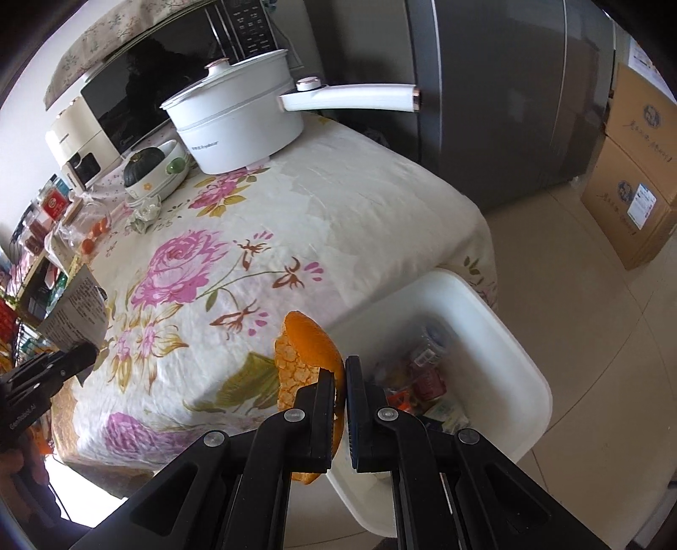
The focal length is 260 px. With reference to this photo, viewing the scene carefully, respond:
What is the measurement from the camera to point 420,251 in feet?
0.76

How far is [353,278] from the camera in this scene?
0.757ft

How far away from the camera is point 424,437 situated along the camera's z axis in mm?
65

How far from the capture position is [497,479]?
0.156ft

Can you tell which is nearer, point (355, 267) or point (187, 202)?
point (355, 267)

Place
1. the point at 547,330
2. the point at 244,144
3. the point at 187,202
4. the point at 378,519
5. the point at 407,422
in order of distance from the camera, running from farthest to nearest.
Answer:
the point at 547,330 → the point at 187,202 → the point at 244,144 → the point at 378,519 → the point at 407,422

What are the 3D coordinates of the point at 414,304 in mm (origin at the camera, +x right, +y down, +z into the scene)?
(89, 8, 304)

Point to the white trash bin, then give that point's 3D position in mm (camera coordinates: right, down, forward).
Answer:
[496,324], at (159, 27, 230)

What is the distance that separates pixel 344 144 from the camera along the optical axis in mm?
363

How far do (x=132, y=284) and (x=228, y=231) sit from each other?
190mm

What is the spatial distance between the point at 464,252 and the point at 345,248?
0.415 feet

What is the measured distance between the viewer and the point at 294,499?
1.283 ft

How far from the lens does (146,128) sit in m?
0.38

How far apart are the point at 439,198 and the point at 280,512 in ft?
0.98

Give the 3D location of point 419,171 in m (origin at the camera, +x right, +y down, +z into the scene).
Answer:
(0.100, -0.160, 0.293)

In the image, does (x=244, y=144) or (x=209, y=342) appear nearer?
(x=209, y=342)

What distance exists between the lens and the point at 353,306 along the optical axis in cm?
21.9

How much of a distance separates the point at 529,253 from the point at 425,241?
1.657ft
